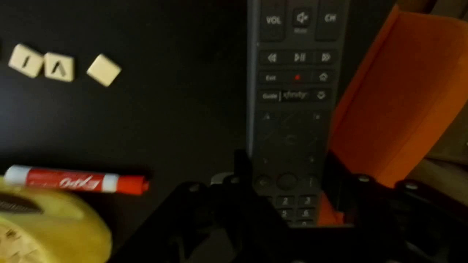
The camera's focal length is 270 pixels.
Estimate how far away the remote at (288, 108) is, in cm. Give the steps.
Real size: about 4.5 cm
Edges: (247, 103), (331, 114)
Size in pixels = sqrt((331 - 247)^2 + (114 - 103)^2) = 85 px
Distance = focal length * real size / size in pixels = 270 * 4.5 / 85 = 14.3 cm
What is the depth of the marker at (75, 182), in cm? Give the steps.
Real size: about 1.9 cm
Edges: (75, 190), (77, 171)
Size in pixels = sqrt((77 - 75)^2 + (190 - 171)^2) = 19 px
Distance = focal length * real size / size in pixels = 270 * 1.9 / 19 = 27.0 cm
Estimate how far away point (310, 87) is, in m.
0.139
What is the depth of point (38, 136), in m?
0.245
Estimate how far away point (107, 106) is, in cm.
23.8
